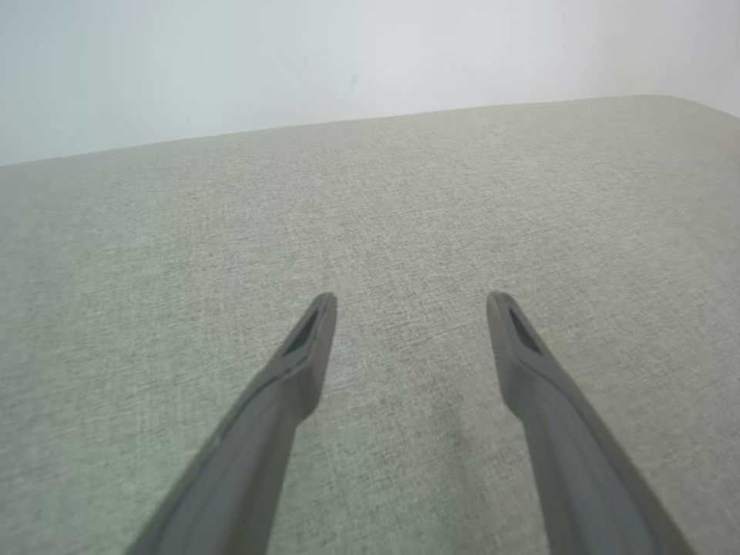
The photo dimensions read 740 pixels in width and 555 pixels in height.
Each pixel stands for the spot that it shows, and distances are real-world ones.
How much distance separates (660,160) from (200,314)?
1.186 ft

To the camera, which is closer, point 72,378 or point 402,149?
point 72,378

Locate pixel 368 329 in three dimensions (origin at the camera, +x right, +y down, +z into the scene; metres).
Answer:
(0.000, 0.023, 0.164)

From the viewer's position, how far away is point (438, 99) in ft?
1.89

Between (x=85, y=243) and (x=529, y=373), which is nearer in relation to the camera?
(x=529, y=373)

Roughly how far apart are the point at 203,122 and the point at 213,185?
0.32 m

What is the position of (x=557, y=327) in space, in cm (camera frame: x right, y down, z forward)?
(8.8, 2.3, 16.5)

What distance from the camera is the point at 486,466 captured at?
12.2 centimetres

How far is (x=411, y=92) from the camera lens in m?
0.56

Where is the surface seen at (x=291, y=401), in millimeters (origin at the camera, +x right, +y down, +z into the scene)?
(-17, 27, 82)

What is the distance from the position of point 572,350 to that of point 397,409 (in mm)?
84

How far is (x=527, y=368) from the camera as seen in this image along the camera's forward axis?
75 mm

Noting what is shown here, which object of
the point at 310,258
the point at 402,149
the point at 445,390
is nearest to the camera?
the point at 445,390

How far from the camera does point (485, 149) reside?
300 millimetres

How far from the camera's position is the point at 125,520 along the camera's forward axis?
0.11 m

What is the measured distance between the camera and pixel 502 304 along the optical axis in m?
0.10

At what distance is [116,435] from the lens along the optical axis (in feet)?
0.43

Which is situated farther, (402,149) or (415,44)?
(415,44)

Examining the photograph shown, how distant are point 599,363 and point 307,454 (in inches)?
4.94

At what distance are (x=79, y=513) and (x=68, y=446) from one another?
0.96 inches

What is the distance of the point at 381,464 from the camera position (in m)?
0.12

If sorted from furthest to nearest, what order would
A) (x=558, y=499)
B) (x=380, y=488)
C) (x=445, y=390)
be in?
(x=445, y=390) > (x=380, y=488) > (x=558, y=499)

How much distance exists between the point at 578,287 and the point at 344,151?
0.20 m
